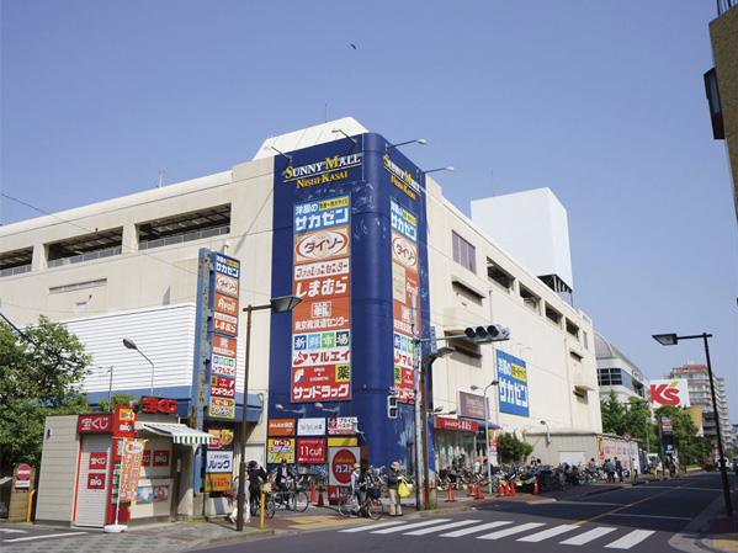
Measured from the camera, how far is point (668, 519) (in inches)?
898

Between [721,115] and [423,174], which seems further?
[423,174]

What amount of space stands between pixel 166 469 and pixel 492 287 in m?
39.1

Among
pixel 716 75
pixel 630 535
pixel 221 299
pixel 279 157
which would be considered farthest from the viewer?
pixel 279 157

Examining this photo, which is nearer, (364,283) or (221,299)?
(221,299)

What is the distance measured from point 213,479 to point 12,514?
256 inches

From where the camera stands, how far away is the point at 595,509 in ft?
88.2

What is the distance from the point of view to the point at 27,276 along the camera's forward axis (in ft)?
167

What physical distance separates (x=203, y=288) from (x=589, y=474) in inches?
1401

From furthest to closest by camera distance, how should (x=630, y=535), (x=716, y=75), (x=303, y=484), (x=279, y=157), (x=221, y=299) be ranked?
(x=279, y=157) → (x=303, y=484) → (x=221, y=299) → (x=716, y=75) → (x=630, y=535)

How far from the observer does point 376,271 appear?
122 feet

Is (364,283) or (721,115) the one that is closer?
(721,115)

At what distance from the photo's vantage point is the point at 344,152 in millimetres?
39345

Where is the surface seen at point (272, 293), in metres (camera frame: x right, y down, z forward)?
(-5.89, 1.05, 39.38)

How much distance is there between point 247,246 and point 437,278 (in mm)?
13448

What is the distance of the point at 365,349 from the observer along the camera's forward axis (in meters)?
35.9

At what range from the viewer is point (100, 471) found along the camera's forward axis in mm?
19493

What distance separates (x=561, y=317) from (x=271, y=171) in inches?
1917

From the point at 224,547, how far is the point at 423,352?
25.5 m

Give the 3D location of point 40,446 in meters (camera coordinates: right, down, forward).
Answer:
(-13.06, 6.75, 25.50)

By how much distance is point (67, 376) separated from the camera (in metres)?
28.7

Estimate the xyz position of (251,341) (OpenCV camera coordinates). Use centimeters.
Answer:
(-723, 403, 3970)

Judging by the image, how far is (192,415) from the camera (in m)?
25.0
